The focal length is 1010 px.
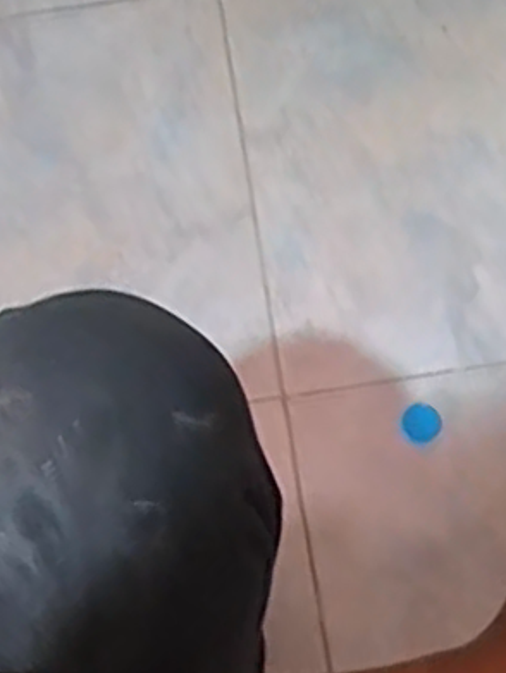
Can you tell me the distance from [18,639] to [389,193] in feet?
1.917

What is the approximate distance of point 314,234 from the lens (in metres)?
0.843

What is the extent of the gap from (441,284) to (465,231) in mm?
52

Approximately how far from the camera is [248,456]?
412mm

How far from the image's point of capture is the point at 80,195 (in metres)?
0.844

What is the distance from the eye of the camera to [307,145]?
0.868m

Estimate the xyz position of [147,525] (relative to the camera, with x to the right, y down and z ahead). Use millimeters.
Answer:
(-37, 66, 356)

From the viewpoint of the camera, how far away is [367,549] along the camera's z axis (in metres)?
0.776

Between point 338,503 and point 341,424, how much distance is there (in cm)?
6.2

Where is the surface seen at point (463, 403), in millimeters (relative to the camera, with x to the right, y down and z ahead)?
(167, 53, 806)

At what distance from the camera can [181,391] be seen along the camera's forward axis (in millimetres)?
369

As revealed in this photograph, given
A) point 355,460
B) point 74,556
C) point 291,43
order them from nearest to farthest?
point 74,556 → point 355,460 → point 291,43

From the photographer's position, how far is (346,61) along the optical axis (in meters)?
0.894

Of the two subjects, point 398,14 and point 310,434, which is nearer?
point 310,434

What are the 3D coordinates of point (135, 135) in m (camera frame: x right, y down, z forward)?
(-0.101, -0.173, 0.866)

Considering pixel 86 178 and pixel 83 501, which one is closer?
pixel 83 501

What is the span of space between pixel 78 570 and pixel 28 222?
1.704 feet

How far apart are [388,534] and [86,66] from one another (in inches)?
18.46

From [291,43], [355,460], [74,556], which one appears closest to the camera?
[74,556]

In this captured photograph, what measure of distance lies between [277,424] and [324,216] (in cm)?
18.1

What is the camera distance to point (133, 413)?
35.8 centimetres

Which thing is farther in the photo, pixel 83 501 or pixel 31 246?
pixel 31 246

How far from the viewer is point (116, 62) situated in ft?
2.878
